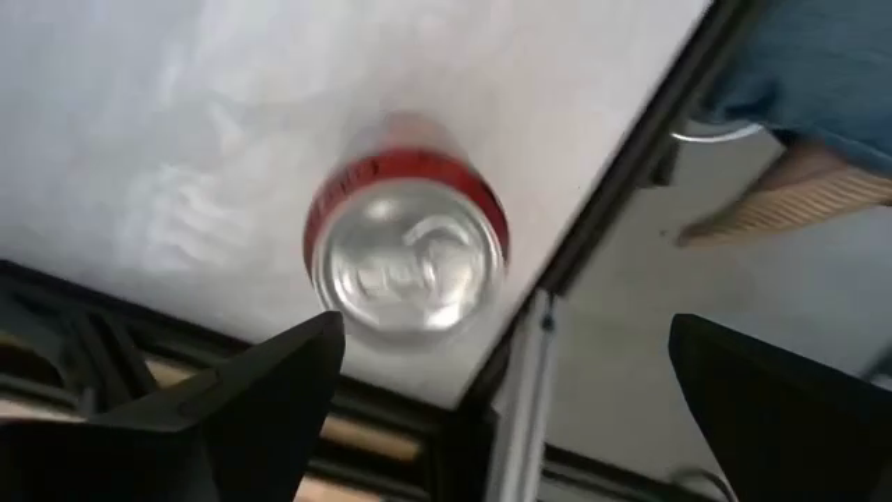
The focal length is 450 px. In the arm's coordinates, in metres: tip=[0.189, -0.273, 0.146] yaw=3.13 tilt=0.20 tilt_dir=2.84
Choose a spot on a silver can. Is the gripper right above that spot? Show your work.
Silver can: at (407, 223)
Going straight down, the gripper lands at: (469, 289)
Offset right in the image ≈ -0.017 m
Offset up in the image ≈ 0.020 m
Image right, in the arm's axes = (cos(yaw), sin(yaw)) = (cos(3.13), sin(3.13)) = (-1.000, 0.012)
Image up, in the arm's axes = (-sin(yaw), cos(yaw)) = (-0.012, -1.000)
Move = offset right × image right + offset up × image up = -0.017 × (-1.000, 0.012) + 0.020 × (-0.012, -1.000) = (0.017, -0.020) m
Target = tip + move = (0.189, -0.273) + (0.017, -0.020) = (0.206, -0.293) m
Length of the move = √(0.017² + (-0.020)²) = 0.026 m
Lined up (within 0.02 m)? 0.026 ≥ 0.02, so no
